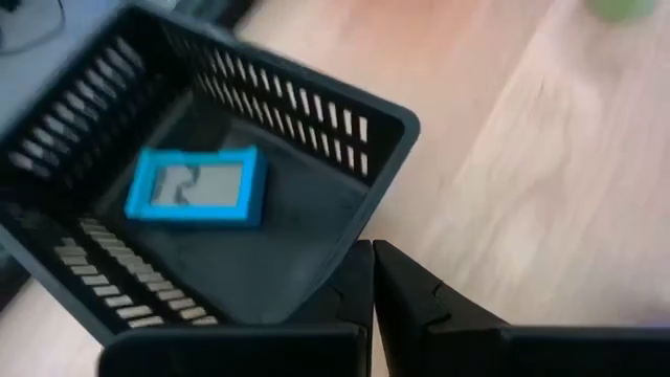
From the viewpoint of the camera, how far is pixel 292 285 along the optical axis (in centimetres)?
15.1

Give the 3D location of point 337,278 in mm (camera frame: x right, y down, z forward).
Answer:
(0, 19, 77)

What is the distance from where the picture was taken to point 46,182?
155 millimetres

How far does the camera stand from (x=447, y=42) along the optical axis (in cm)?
18.3

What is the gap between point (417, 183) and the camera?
161 mm

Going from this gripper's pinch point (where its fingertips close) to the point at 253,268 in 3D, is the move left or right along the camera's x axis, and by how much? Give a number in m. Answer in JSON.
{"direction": "left", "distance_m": 0.049}

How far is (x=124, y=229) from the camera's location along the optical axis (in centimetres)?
17.0

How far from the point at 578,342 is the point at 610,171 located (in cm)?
15.3

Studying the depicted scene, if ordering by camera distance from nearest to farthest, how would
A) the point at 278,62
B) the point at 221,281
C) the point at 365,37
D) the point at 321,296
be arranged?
the point at 321,296 → the point at 278,62 → the point at 221,281 → the point at 365,37

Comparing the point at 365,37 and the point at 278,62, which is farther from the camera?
the point at 365,37

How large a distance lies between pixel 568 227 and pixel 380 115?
3.87 inches

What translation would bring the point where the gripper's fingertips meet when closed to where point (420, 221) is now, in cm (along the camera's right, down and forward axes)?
(2.8, -0.6, 4.5)

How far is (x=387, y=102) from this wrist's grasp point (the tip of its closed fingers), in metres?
0.05

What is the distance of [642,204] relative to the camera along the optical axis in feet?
0.47

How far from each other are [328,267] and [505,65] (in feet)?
0.47

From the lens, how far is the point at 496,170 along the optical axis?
0.516 ft

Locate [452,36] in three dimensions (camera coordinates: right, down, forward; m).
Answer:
(0.063, -0.085, 0.184)

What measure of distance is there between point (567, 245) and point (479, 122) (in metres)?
0.07

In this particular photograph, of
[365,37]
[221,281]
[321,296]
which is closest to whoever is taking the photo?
[321,296]

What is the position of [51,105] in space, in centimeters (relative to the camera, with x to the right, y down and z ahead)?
(-12.3, -3.7, 14.5)

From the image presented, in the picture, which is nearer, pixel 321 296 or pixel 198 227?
pixel 321 296

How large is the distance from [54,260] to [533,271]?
0.18m

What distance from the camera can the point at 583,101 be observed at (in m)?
0.16

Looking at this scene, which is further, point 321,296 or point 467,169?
point 467,169

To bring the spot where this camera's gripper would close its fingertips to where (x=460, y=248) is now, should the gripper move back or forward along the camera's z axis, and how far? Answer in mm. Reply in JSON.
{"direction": "forward", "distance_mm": 39}

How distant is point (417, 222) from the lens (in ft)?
0.51

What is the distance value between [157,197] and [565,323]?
0.606 feet
